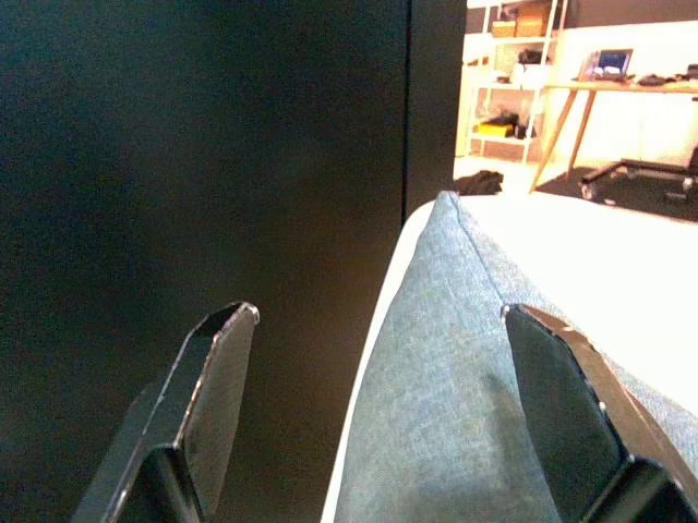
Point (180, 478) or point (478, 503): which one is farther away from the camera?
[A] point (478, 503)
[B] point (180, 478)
A
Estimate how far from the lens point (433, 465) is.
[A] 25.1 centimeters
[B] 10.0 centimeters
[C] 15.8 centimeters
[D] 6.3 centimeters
C
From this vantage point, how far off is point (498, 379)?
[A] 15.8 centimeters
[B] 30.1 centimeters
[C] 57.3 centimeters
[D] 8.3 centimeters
A
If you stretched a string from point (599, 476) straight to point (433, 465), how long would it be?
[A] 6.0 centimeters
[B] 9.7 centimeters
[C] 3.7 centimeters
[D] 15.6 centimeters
B
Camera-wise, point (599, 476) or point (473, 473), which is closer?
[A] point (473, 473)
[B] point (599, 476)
B
